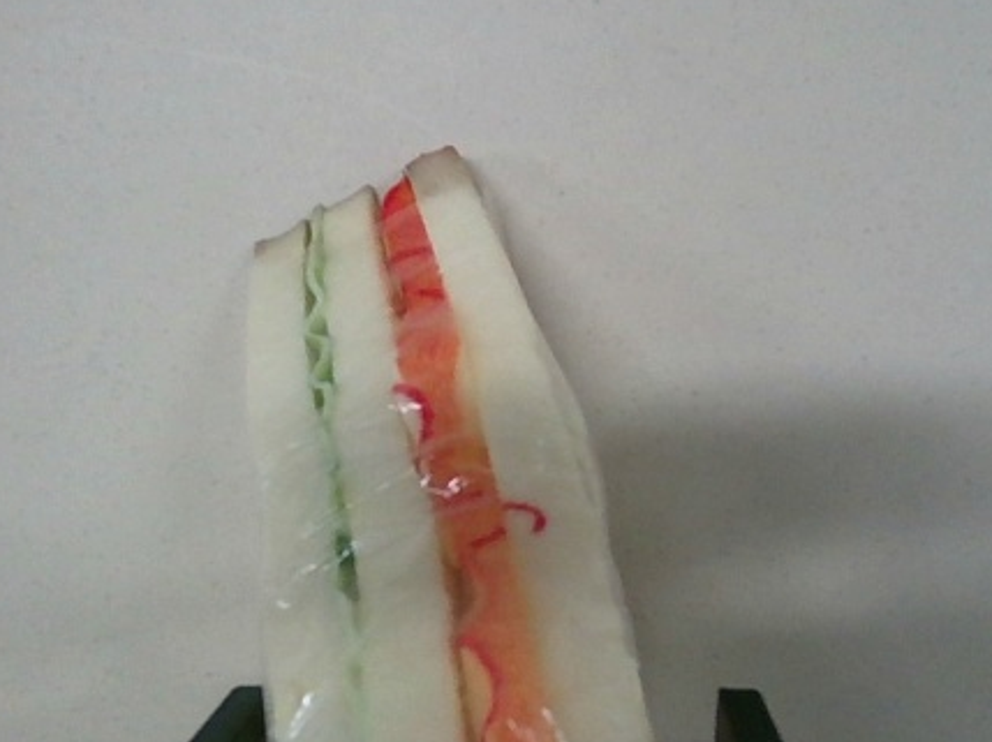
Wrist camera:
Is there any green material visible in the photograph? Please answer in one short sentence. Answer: Yes, a thin layer of green material is visible.
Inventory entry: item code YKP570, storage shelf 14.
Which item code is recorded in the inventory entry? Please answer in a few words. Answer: YKP570
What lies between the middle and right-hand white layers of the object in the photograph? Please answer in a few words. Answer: A reddish-orange filling
Quick check: fingertips to the spot seen at (863, 139), along the approach axis, how far? Answer: roughly 0.036 m
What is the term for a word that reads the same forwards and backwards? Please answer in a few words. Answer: A palindrome
Lateral offset, tool tip to the spot seen at (863, 139)? Answer: 0.072 m right
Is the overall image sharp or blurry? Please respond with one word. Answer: Blurry
What is the vertical displacement of the sandwich seen at (452, 599) from the gripper axis in the gripper's frame? Answer: 0.036 m up
